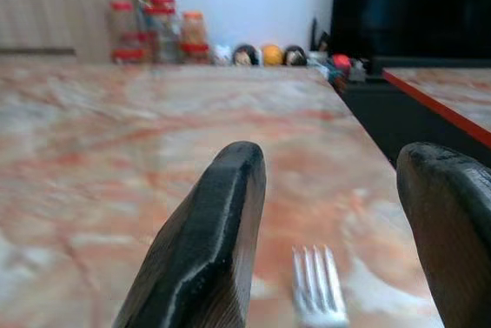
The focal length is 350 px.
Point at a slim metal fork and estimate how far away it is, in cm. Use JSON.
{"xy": [318, 302], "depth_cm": 17.9}
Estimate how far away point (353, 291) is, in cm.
18.8
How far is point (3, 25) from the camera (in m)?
1.039
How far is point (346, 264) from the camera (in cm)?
20.6
